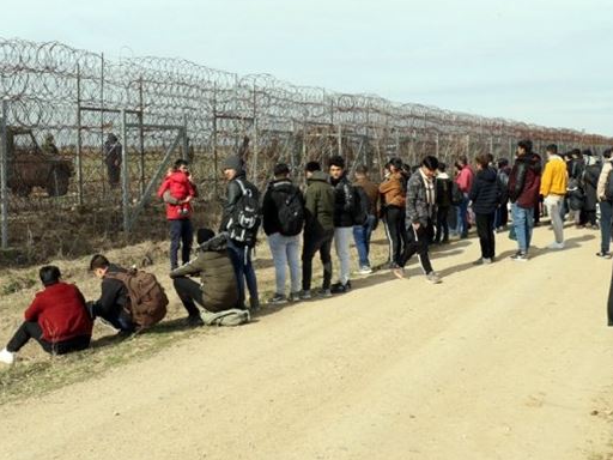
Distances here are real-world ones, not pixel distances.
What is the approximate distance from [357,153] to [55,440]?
1538cm

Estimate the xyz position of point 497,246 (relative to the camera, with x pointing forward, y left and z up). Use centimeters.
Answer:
(1340, -312, -26)

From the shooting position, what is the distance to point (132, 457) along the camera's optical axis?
4.36m

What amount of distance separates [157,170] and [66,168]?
1687 mm

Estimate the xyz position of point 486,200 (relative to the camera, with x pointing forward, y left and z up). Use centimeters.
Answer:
(1097, -241, 39)

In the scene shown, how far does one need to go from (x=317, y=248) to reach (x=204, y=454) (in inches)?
196

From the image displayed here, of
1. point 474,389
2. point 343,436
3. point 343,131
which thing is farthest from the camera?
point 343,131

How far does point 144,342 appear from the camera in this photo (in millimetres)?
7119

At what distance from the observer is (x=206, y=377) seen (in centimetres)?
588

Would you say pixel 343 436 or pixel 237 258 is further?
pixel 237 258

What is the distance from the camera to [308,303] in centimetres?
881

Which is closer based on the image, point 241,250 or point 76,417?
point 76,417

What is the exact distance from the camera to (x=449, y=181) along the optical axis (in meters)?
13.1

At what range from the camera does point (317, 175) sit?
924 cm

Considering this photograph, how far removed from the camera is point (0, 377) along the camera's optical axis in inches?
242

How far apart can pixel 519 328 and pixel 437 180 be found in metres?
5.29

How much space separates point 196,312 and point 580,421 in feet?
13.1

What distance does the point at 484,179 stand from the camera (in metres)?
11.1

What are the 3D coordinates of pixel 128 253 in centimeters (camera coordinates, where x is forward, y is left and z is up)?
(1152, 257, -34)

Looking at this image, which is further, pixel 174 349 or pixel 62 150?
pixel 62 150

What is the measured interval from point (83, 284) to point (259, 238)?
451 centimetres

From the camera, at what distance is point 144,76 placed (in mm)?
13075

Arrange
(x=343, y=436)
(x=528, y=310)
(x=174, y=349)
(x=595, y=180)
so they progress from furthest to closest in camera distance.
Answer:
(x=595, y=180), (x=528, y=310), (x=174, y=349), (x=343, y=436)
